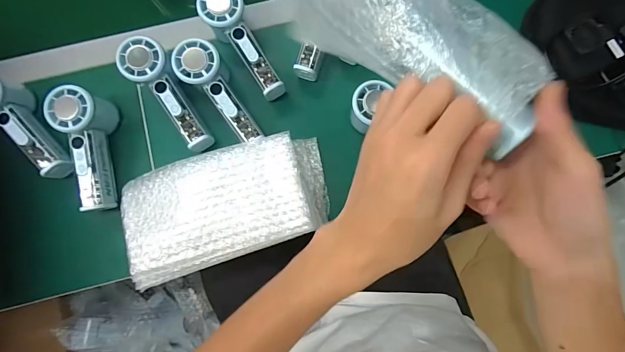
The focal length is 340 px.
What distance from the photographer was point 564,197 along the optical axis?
203 mm

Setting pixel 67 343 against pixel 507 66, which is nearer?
pixel 507 66

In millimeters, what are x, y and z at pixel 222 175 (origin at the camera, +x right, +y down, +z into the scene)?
(-107, -1, 427)

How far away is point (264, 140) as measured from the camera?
0.428 m

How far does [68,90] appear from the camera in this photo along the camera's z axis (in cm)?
44.6

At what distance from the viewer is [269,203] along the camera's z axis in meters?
0.422

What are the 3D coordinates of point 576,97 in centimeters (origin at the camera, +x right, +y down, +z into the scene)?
(36.1, -10.7, 43.2)

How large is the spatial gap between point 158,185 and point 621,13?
63.3cm

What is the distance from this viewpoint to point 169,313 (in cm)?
75.0

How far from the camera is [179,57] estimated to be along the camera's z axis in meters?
0.442

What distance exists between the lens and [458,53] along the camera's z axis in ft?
0.729

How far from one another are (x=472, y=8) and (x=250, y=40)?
0.976 feet

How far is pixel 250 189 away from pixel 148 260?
0.141 m

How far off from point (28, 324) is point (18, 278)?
0.488 meters

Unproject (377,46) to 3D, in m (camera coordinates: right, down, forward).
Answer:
(0.046, -0.091, 0.238)

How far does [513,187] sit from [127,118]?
49.0 cm

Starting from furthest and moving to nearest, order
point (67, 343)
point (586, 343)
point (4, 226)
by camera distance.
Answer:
point (67, 343) > point (4, 226) > point (586, 343)

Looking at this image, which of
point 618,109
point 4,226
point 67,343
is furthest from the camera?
point 67,343

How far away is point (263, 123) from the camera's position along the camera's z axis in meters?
0.491

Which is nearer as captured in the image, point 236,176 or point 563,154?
point 563,154

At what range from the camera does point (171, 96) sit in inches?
17.86

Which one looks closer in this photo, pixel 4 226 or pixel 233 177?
pixel 233 177

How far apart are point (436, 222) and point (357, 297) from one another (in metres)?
0.335
